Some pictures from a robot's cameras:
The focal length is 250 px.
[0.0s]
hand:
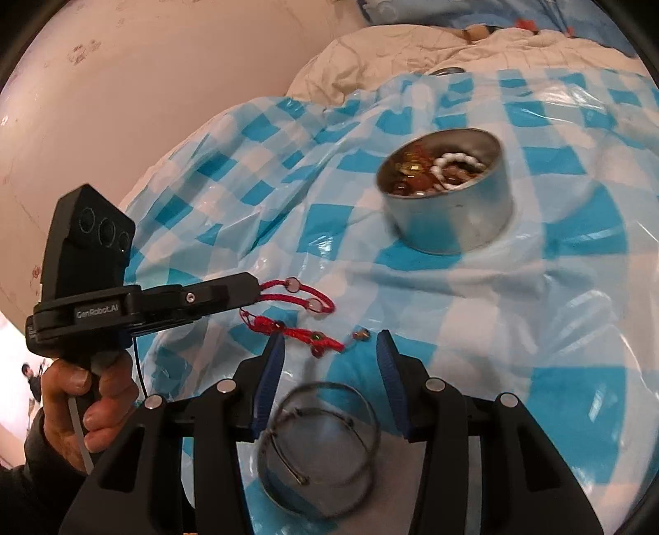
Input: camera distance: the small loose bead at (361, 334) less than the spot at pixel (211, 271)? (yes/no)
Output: Yes
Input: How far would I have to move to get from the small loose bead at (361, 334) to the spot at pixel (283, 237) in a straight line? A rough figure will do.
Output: Approximately 16 centimeters
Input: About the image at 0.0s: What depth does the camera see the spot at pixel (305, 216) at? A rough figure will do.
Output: Approximately 26 centimeters
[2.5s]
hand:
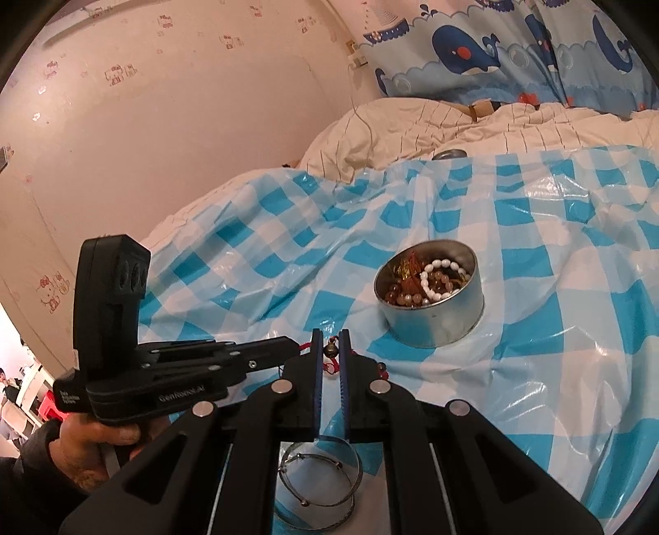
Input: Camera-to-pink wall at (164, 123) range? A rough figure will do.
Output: Approximately 60 centimeters
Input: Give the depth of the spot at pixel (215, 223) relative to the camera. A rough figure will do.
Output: Approximately 40 centimeters
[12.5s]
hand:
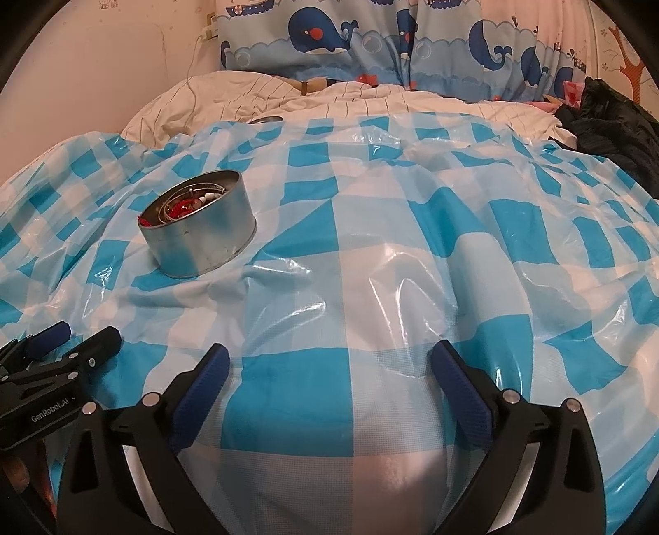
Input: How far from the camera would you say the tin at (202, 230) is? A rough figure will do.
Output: Approximately 16 centimeters
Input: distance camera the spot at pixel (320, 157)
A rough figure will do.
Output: Approximately 32 centimeters
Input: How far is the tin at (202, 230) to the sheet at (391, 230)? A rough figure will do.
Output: Approximately 13 centimeters
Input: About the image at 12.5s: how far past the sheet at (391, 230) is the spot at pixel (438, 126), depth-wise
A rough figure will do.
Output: Approximately 24 centimeters
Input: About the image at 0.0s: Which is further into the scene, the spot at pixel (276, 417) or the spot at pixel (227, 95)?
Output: The spot at pixel (227, 95)
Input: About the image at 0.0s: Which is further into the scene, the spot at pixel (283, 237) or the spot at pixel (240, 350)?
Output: The spot at pixel (283, 237)
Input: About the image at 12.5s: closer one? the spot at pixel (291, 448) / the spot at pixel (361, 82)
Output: The spot at pixel (291, 448)
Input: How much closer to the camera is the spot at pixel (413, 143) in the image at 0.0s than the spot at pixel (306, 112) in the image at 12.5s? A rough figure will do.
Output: 40 centimeters
